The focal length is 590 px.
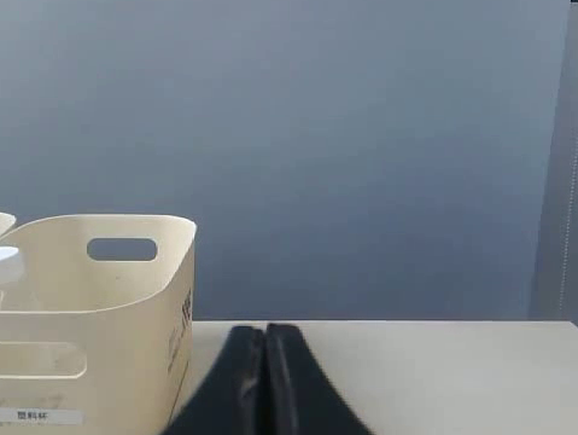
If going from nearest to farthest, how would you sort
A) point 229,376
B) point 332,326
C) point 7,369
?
point 229,376
point 7,369
point 332,326

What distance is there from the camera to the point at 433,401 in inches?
21.99

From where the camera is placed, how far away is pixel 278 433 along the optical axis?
8.4 cm

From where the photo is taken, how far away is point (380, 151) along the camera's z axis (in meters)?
0.923

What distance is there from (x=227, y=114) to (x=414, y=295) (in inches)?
16.76

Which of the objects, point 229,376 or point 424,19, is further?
point 424,19

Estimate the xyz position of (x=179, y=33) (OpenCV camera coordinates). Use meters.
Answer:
(-0.160, -0.267, 0.857)

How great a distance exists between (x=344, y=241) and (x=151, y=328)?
1.848 feet

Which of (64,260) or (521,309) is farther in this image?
(521,309)

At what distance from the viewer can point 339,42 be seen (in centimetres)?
87.1

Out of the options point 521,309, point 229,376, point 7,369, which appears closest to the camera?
point 229,376

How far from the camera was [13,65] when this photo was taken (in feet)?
2.830

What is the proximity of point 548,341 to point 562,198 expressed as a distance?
348 millimetres

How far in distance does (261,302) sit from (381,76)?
0.408m

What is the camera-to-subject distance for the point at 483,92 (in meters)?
0.903

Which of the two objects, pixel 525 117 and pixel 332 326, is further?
pixel 525 117

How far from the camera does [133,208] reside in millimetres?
933

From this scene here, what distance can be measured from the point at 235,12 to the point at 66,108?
29.0cm

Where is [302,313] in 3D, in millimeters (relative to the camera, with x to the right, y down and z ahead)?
(22, 160, 996)

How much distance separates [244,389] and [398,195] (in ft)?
2.873

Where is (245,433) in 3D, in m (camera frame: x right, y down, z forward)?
(-0.006, 0.028, 0.079)

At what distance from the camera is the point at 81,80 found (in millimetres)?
872

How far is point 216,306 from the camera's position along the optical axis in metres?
0.986
